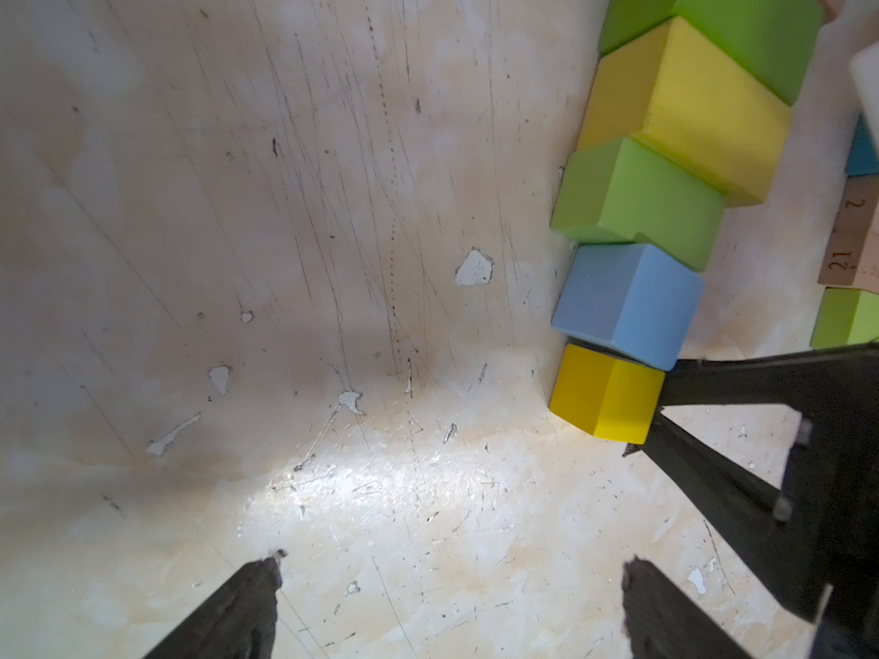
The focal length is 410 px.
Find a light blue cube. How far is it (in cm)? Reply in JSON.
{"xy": [628, 303], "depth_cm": 12.2}
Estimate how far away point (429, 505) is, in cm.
14.3
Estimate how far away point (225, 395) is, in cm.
11.0
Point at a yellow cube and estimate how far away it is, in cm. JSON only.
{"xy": [607, 390], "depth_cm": 13.4}
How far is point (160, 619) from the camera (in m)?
0.12
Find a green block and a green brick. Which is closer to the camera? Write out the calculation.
Green block: pixel (628, 198), depth: about 12.0 cm
Green brick: pixel (862, 316), depth: about 20.2 cm
Comparison: 12.0 < 20.2
Closer: green block
